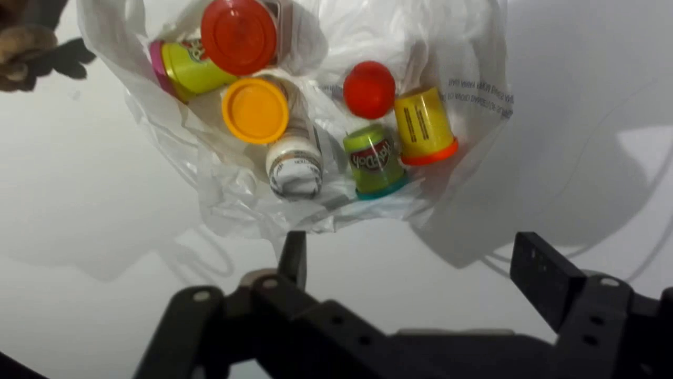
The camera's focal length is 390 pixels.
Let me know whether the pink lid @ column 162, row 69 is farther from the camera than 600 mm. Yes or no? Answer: No.
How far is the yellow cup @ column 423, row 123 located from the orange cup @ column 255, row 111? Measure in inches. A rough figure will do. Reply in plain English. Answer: Measured in 3D, the distance from the yellow cup @ column 423, row 123 to the orange cup @ column 255, row 111 is 5 in.
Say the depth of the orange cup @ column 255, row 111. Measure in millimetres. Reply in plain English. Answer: The depth of the orange cup @ column 255, row 111 is 299 mm.
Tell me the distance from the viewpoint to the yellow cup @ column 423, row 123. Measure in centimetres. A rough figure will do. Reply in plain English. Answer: The distance between the lens and the yellow cup @ column 423, row 123 is 32 cm.
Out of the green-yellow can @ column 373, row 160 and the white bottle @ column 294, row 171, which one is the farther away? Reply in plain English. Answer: Measured from the camera, the farther of the green-yellow can @ column 373, row 160 and the white bottle @ column 294, row 171 is the green-yellow can.
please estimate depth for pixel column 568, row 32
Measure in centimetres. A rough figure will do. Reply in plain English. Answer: Pixel column 568, row 32 appears at a camera distance of 33 cm.
